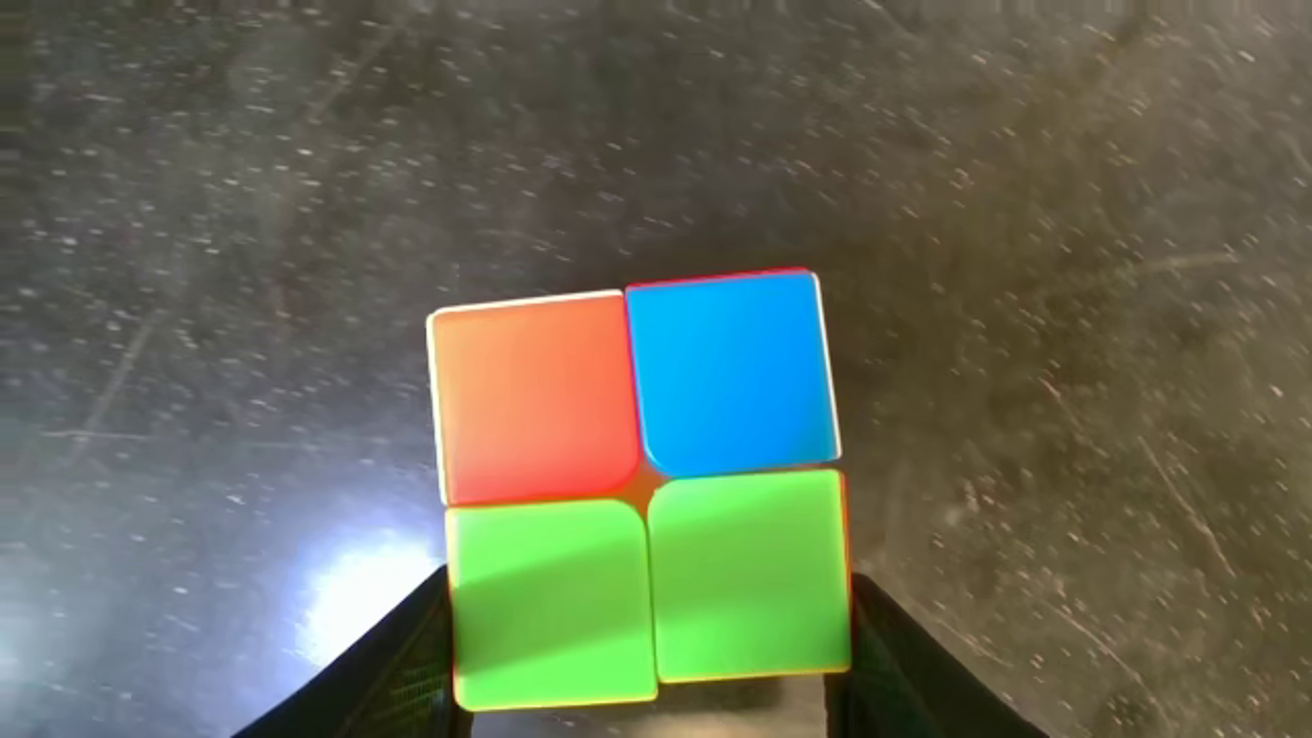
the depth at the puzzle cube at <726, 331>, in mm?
84
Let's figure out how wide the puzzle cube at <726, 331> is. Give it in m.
0.024
